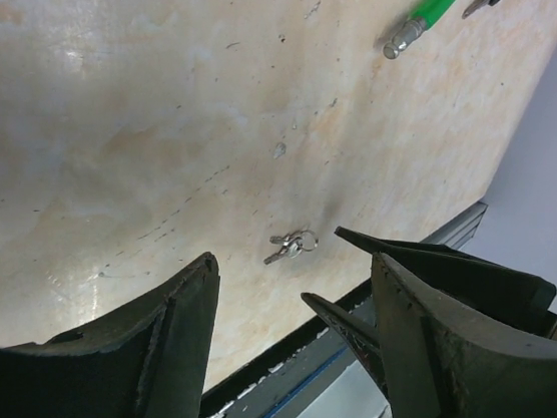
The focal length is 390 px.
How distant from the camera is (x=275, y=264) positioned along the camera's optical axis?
245 mm

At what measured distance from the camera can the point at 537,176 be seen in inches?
26.29

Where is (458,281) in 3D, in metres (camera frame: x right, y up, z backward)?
(0.090, -0.036, -0.191)

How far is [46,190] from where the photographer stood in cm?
12.1

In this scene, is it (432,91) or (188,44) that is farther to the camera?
(432,91)

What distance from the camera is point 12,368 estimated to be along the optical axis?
0.147ft

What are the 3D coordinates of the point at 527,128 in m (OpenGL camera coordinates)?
(0.432, 0.139, -0.659)

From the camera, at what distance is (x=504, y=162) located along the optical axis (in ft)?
2.292

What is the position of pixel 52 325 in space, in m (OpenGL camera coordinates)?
(-0.082, -0.042, -0.144)

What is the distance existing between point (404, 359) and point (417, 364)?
0.011 meters

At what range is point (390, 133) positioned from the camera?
0.921 feet

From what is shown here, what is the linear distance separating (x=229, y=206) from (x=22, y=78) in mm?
100

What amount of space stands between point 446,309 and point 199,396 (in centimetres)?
7.9

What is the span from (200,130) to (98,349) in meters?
0.102

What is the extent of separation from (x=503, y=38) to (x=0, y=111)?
421 mm

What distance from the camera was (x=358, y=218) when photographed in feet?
1.009

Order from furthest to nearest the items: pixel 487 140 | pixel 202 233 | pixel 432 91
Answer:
1. pixel 487 140
2. pixel 432 91
3. pixel 202 233

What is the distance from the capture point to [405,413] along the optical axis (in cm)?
10.1

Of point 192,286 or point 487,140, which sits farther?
point 487,140

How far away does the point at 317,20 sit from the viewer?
173 millimetres

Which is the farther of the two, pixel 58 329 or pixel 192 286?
pixel 58 329

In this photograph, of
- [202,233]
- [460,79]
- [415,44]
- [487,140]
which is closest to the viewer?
[202,233]

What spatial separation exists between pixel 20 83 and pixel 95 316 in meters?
0.093
